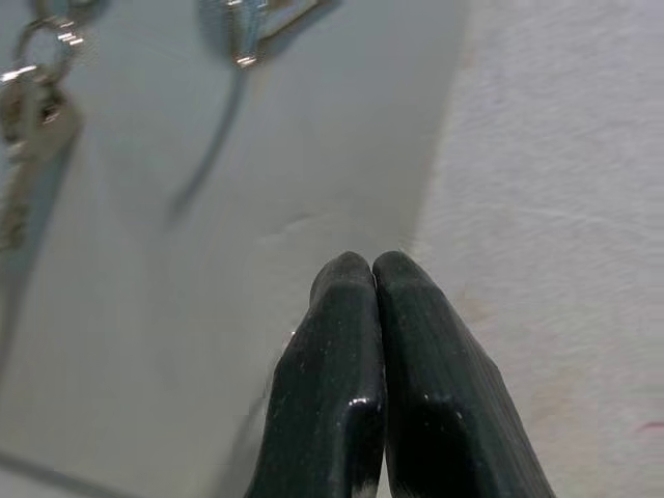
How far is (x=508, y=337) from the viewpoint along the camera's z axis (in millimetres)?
128

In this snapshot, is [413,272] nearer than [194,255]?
Yes

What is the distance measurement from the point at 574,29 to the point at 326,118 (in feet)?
0.23

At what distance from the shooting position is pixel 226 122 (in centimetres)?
12.6

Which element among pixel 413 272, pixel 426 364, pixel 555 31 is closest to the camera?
pixel 426 364

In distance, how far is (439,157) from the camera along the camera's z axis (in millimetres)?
120

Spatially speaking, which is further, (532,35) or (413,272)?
(532,35)

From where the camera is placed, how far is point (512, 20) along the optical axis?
114 mm

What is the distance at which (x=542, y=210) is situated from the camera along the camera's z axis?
121 millimetres

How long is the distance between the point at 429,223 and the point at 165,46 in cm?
9.5

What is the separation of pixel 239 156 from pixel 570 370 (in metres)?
0.12

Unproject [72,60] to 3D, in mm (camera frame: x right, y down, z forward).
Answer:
(-82, -57, 131)

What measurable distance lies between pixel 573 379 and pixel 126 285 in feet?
0.48

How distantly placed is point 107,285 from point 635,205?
0.16m

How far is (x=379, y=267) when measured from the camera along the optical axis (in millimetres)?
97

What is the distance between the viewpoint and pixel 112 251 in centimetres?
13.7

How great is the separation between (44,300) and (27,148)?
0.167ft

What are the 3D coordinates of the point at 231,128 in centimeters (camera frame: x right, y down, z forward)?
(-3.0, -3.5, 12.6)

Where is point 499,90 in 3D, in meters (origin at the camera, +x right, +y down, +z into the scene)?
(0.047, -0.043, 0.117)

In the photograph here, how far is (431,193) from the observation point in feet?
0.40

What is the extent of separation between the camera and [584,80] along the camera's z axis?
0.379ft

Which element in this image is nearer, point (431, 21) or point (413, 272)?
point (413, 272)

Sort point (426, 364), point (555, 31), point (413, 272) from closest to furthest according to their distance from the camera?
point (426, 364) → point (413, 272) → point (555, 31)
